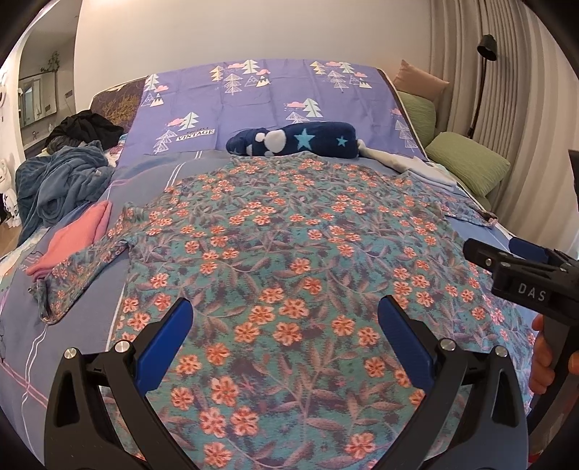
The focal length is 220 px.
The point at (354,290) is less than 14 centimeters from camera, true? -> no
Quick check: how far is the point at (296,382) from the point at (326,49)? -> 162.8 centimeters
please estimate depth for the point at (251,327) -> 16.1 centimeters
